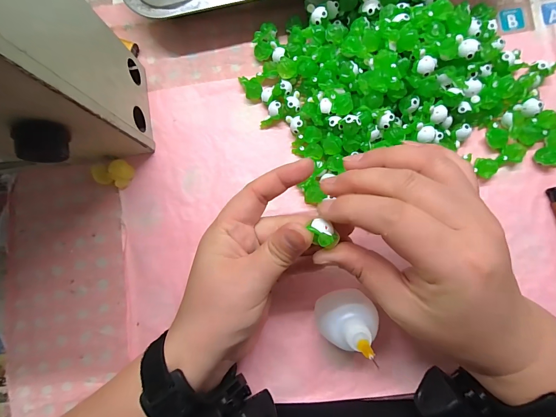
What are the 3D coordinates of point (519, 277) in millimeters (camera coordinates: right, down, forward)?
(202, 58, 257)

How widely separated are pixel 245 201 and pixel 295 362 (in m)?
0.15

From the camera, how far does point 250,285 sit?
18.7cm

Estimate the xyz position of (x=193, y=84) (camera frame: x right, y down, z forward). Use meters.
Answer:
(-0.079, -0.116, 0.287)

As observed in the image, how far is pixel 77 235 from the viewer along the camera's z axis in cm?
28.0

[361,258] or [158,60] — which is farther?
[158,60]

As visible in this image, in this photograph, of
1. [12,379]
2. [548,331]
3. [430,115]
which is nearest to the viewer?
[548,331]

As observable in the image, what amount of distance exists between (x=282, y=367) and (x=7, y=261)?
0.27 m

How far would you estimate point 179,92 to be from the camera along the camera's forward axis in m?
0.29

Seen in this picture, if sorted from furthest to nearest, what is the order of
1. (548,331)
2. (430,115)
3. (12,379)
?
(12,379) > (430,115) > (548,331)

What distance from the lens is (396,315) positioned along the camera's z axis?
17.5 cm

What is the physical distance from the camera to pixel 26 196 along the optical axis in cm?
28.9

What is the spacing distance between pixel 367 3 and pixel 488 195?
0.623 feet

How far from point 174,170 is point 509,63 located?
0.29 m

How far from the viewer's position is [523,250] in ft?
0.85

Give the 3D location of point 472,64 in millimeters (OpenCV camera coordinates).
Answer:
(154, -114, 244)

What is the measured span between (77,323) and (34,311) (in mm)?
42

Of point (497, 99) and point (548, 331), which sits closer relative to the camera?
point (548, 331)

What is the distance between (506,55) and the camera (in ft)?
0.81

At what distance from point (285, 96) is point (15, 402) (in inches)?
14.30

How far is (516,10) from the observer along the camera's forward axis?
10.75 inches

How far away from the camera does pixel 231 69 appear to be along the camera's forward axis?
0.29m

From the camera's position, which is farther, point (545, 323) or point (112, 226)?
point (112, 226)
